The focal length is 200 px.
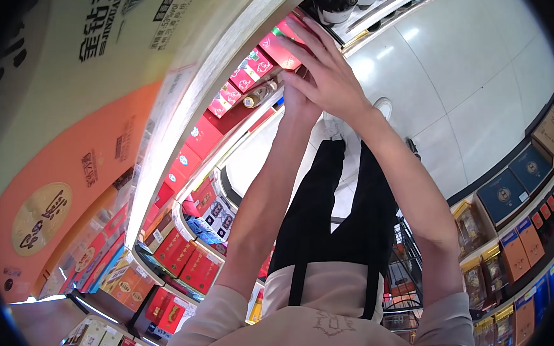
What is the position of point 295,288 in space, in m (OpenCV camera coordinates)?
(0.044, 0.278, 0.412)

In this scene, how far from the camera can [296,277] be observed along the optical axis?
1.428 feet

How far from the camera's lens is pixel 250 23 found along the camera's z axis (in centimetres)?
11.6

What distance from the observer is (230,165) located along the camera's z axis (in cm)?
141.8

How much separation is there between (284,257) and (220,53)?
0.505 metres

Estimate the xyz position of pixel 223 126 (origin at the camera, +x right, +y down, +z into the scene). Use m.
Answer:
(-0.113, -0.099, 0.401)

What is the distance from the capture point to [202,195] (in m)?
1.185

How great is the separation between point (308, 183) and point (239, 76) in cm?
46.3

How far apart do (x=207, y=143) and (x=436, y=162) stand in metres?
1.229

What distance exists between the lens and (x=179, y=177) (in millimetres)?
491

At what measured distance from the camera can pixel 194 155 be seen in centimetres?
42.9

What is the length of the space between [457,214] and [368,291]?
1.160 metres

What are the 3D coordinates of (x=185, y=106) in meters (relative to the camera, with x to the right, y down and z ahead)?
(-0.093, -0.068, 0.176)

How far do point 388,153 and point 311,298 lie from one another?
354 mm

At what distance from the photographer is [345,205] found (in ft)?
3.974

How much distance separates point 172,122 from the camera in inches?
7.59

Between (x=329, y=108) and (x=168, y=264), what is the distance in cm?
114.5

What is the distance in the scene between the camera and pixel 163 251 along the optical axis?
0.928 metres
